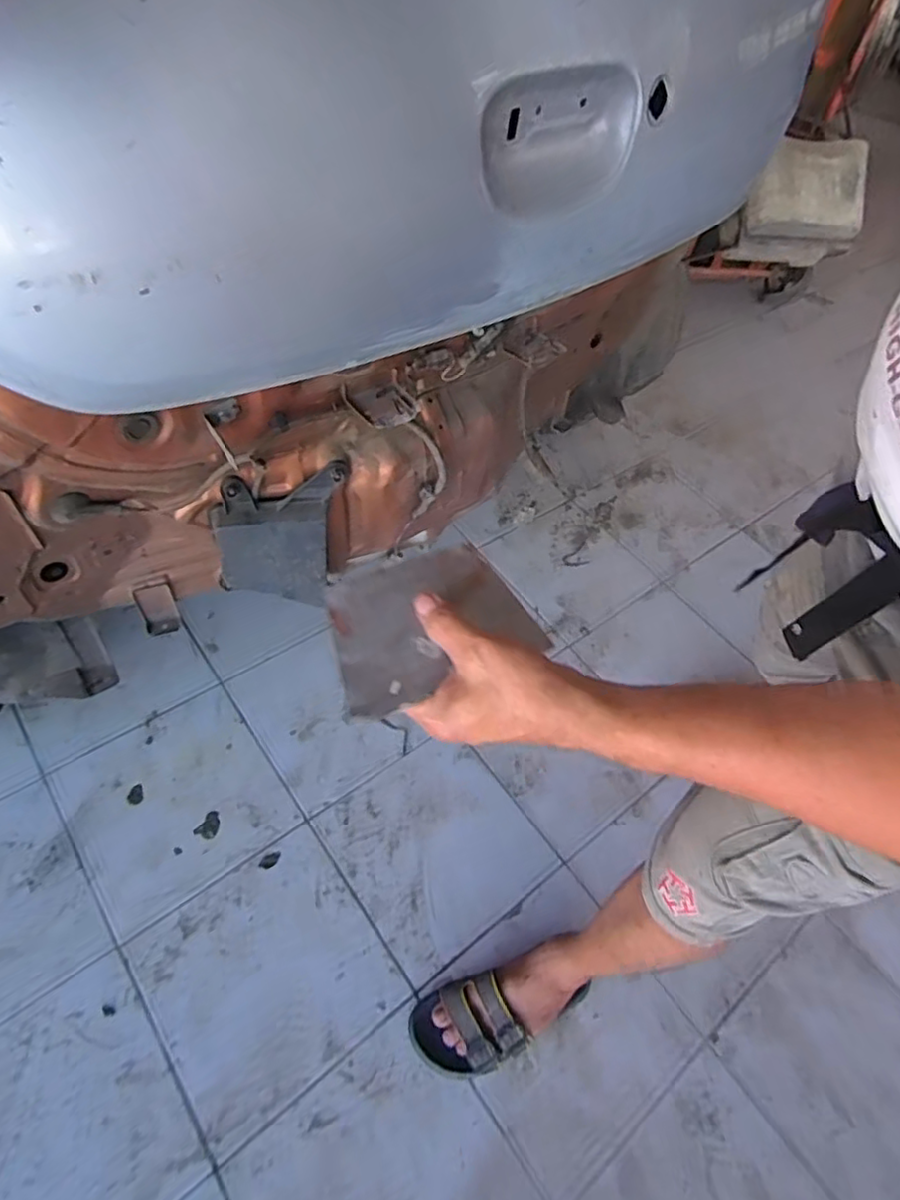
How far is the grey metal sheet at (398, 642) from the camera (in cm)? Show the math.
Edges: (346, 707), (539, 625)
Physical size: about 14.2 cm
Size in the image = sqrt((539 - 346)^2 + (707 - 625)^2) = 210 px
Focal length: about 630 px
Depth = focal length * physical size / size in the image = 630 * 14.2 / 210 = 42.6 cm
